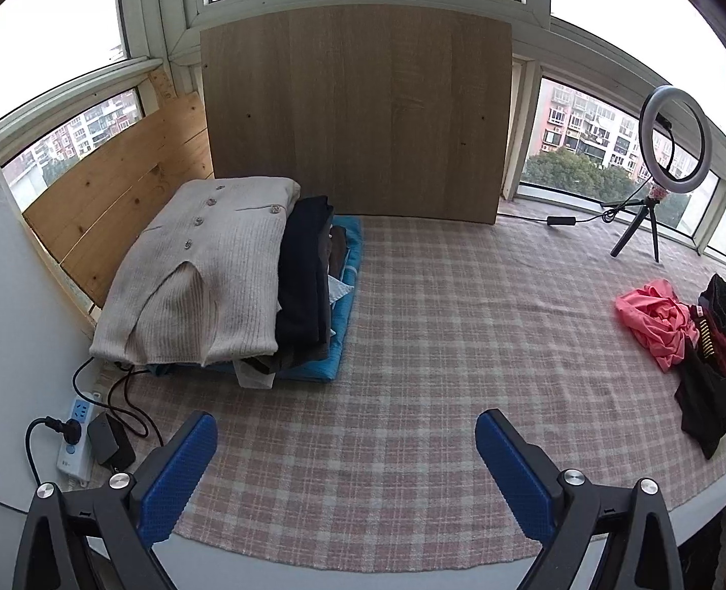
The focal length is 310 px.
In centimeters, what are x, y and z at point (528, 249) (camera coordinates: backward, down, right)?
(-51.7, -8.8, 30.7)

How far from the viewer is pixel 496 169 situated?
0.502 metres

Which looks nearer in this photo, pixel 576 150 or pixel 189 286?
pixel 189 286

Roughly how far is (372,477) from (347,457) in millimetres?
32

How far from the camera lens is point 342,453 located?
0.282 metres

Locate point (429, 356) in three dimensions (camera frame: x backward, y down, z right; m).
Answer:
(-0.360, 0.072, 0.080)

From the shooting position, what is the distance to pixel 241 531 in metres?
0.224

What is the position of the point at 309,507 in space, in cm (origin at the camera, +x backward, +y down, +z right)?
(-24.9, 20.5, -5.0)

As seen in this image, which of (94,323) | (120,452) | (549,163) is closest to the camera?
(120,452)

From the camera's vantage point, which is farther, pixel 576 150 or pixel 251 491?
pixel 576 150

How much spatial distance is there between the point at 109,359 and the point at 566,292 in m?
0.648

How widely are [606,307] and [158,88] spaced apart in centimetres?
90.0

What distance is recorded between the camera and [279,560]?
0.678ft

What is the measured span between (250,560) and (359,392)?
0.220 meters

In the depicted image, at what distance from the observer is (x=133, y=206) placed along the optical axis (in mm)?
353

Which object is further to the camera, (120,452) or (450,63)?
(450,63)

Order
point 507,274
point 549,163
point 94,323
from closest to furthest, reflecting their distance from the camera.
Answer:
point 94,323, point 507,274, point 549,163

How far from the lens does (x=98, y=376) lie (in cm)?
32.5

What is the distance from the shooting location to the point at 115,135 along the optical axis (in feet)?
0.990

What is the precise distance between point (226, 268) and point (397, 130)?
0.378m

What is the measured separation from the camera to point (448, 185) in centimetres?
52.7

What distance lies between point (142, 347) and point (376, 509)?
282mm

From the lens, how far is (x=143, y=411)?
0.304m
